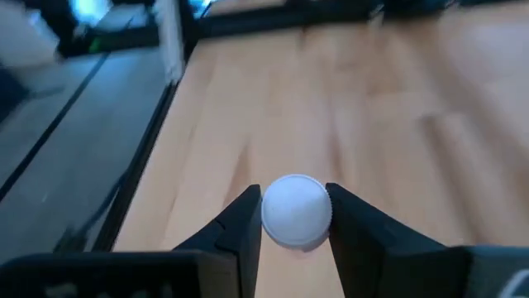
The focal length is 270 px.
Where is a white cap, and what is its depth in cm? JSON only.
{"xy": [296, 208], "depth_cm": 9.7}
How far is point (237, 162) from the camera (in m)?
0.30
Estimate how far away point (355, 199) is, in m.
0.09
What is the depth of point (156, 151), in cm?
32.8
